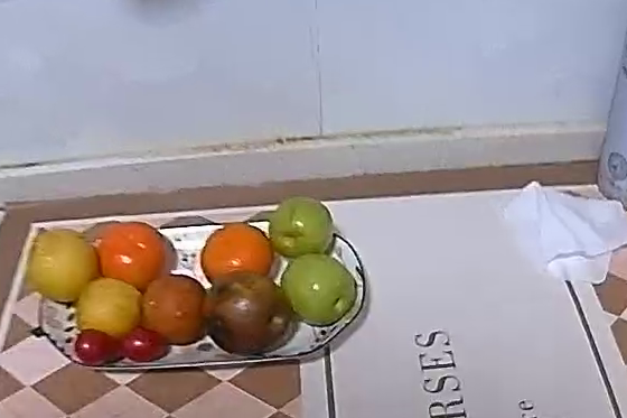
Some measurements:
(1) Is the brownish fruit at x=246, y=308 narrow enough for a 10cm grip?
Solution: Yes
(2) Using the wrist camera's axes, express the position of the fruit plate at x=308, y=338 relative to the brownish fruit at x=246, y=308 as left/right, up/down and forward/back distances.
Solution: 4.9cm right, 2.9cm down and 3.9cm forward
